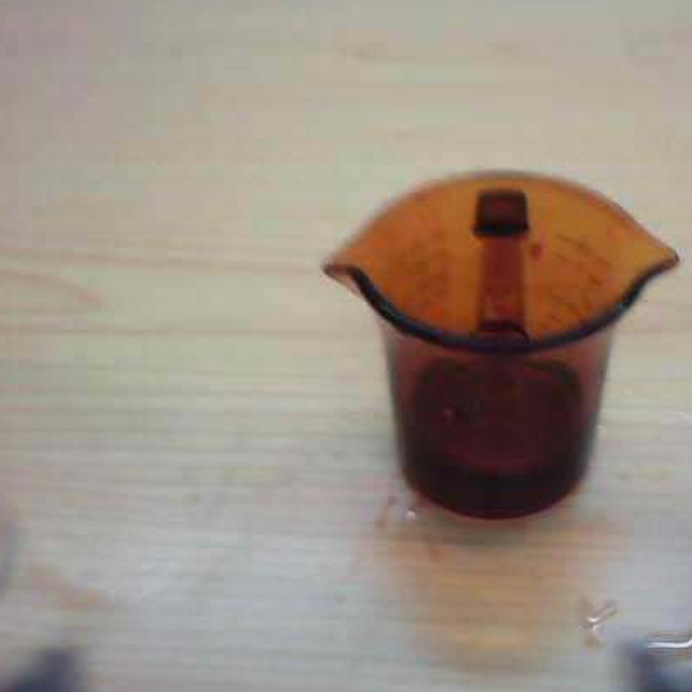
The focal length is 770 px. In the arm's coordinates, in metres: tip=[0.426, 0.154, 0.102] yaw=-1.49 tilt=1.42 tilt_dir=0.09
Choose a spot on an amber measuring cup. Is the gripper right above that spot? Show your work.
Amber measuring cup: pixel (499, 357)
Where the gripper would land: below the picture
Gap right in the picture ≈ 0.022 m
Gap up in the picture ≈ 0.062 m
Picture right, in the arm's axes = (cos(yaw), sin(yaw)) = (cos(-1.49), sin(-1.49)) = (0.081, -0.997)
Picture up, in the arm's axes = (-sin(yaw), cos(yaw)) = (0.997, 0.081)
Move = gap right · picture right + gap up · picture up = 0.022 · (0.081, -0.997) + 0.062 · (0.997, 0.081) = (0.064, -0.017) m
New position = tip + move = (0.426, 0.154) + (0.064, -0.017) = (0.490, 0.137) m
Length of the move = √(0.064² + (-0.017)²) = 0.066 m
Lined up (within 0.02 m)? 0.066 ≥ 0.02, so no
